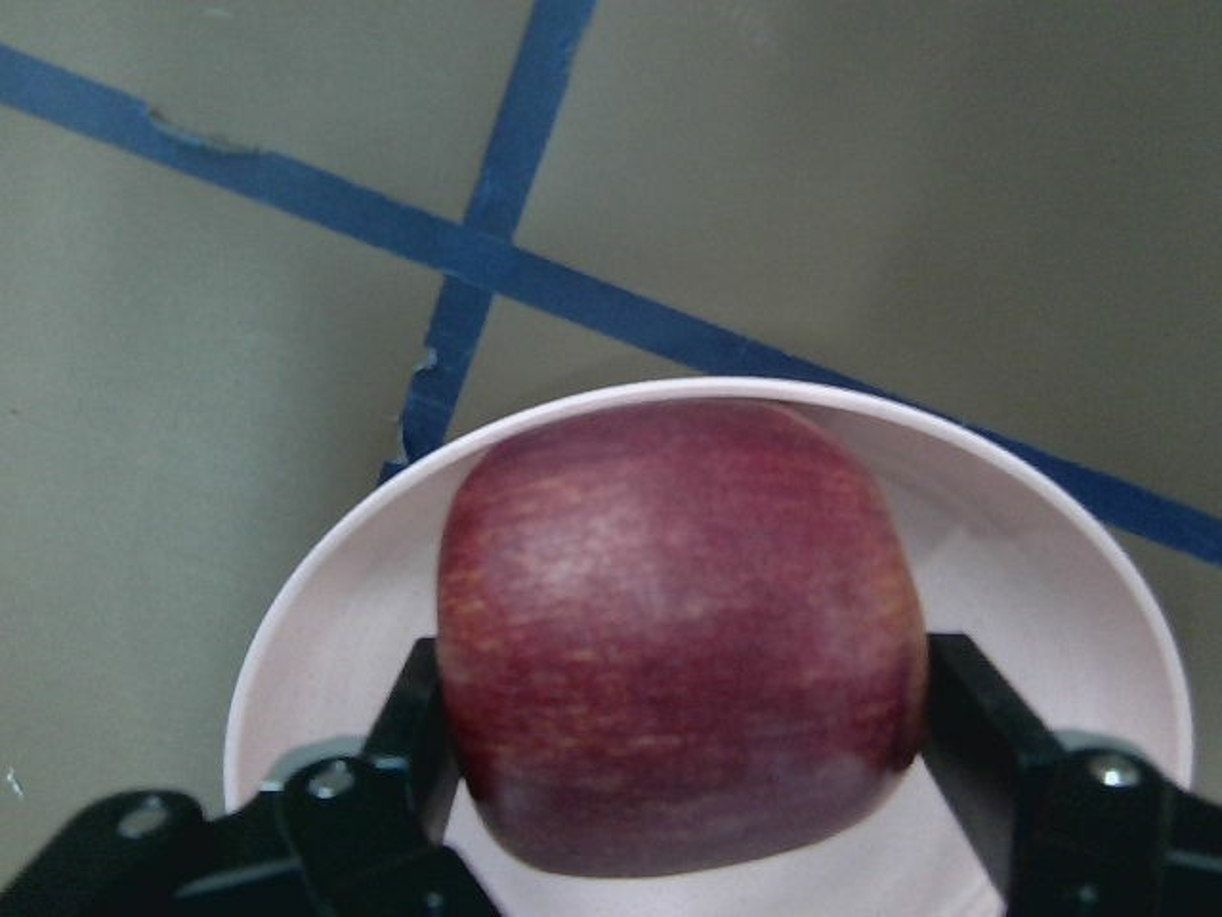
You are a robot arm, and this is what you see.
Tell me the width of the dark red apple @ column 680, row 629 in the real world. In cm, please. Around 6.6 cm.
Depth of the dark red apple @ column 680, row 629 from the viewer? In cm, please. Around 11.2 cm.
